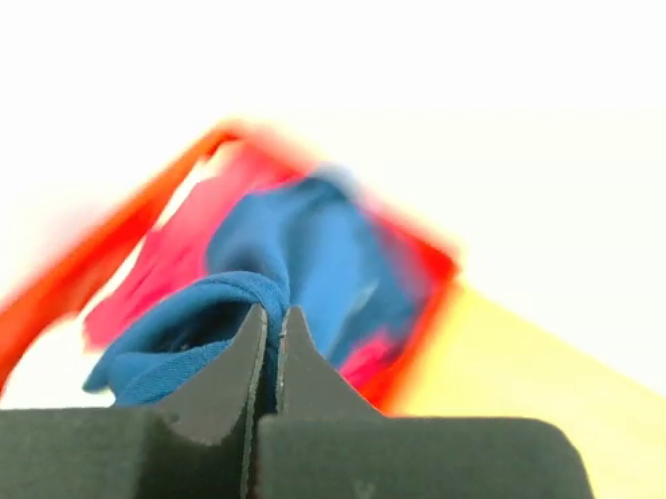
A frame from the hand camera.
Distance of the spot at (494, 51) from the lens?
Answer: 45.7 cm
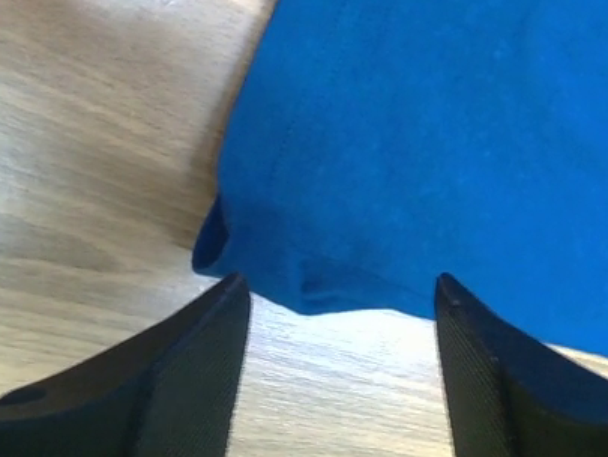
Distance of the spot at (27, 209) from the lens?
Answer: 16.3 cm
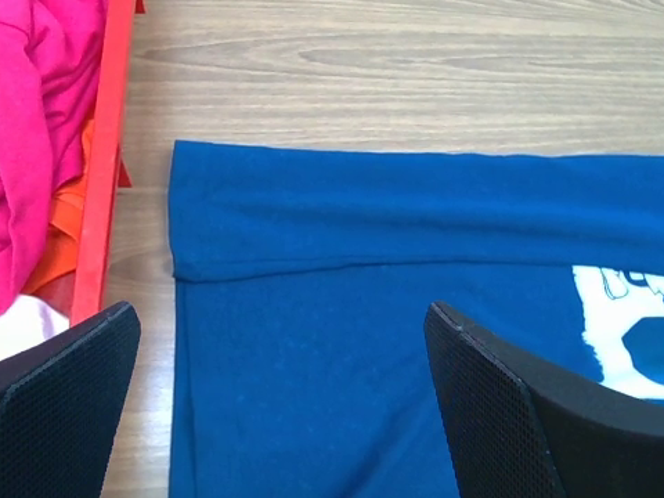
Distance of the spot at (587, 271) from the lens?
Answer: 38.6 cm
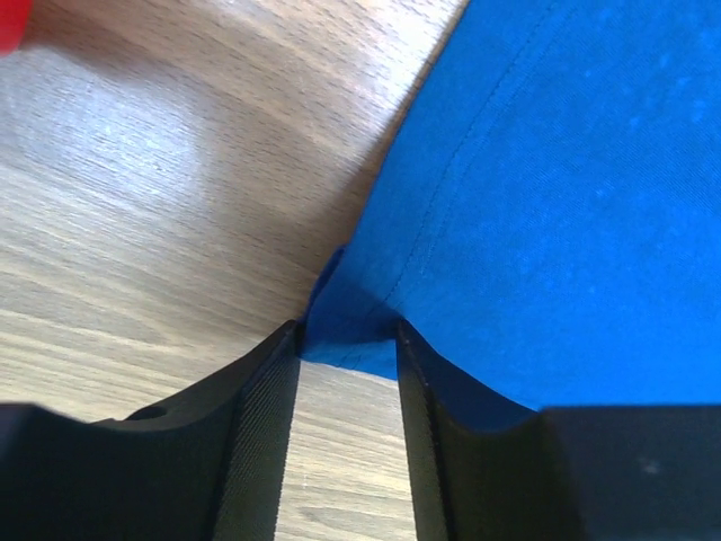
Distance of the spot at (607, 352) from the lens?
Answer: 18.1 cm
